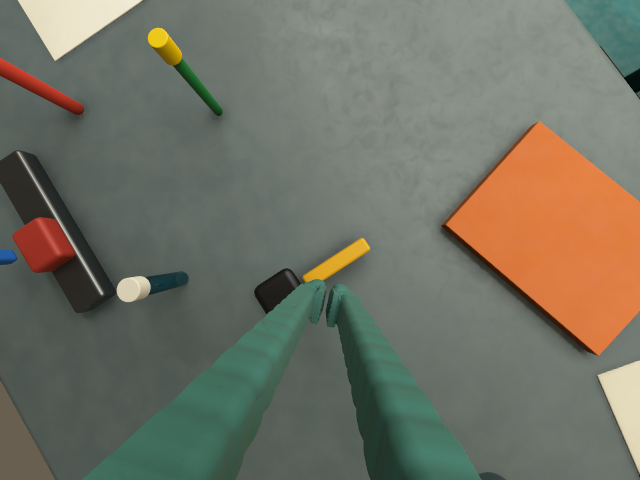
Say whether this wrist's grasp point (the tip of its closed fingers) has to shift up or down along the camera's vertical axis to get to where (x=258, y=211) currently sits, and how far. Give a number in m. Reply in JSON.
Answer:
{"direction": "up", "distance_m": 0.126}

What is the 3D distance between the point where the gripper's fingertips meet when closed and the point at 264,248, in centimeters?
16.0

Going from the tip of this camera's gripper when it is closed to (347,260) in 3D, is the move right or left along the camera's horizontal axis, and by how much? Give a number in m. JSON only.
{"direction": "right", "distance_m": 0.034}

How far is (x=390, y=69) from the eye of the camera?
398mm

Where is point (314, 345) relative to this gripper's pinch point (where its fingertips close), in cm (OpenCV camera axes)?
(-1.7, 9.9, 9.7)

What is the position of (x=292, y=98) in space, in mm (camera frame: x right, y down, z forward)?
(-48, -245, 404)

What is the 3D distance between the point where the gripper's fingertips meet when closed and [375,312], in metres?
0.133

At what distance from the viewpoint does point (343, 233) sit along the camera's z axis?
393mm

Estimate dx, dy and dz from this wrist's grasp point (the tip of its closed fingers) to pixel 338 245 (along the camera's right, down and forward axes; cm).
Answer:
(2.3, -6.8, 10.0)

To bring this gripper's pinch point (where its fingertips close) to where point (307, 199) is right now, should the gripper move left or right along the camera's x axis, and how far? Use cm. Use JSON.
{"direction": "left", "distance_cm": 2.9}

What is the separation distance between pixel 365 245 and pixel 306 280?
0.105m

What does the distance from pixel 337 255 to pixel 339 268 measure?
0.066 feet

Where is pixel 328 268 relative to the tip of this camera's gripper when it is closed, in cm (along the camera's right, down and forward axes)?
(0.5, -3.3, 6.7)

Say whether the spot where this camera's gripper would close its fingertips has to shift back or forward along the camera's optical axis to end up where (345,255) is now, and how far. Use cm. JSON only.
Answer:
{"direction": "forward", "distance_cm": 6.6}

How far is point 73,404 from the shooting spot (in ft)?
1.330

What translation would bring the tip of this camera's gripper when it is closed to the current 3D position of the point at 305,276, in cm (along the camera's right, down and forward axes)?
(-3.0, -2.1, 6.8)

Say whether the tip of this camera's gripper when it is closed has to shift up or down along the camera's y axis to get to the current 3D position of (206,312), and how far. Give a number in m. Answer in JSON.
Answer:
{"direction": "down", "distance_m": 0.047}

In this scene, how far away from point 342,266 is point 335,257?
1.7cm

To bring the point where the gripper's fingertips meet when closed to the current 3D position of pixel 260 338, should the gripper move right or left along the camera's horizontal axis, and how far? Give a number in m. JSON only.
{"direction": "left", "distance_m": 0.038}

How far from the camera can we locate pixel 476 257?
0.382 metres
